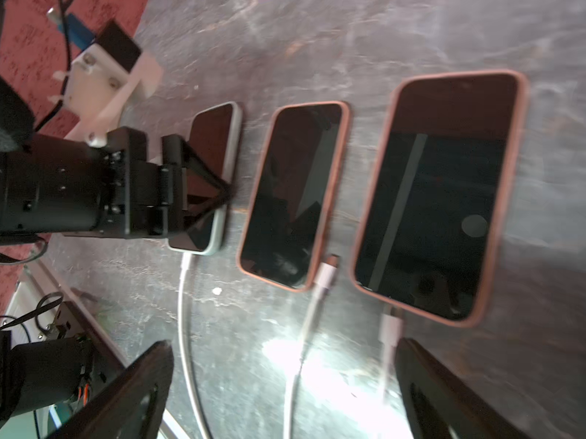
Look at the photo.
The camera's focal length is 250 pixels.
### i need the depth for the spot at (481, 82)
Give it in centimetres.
16.7

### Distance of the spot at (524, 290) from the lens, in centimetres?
14.2

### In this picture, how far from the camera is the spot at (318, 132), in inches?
8.4

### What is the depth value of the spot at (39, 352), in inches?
9.8

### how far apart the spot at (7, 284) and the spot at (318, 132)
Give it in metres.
0.637

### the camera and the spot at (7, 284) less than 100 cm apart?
Yes

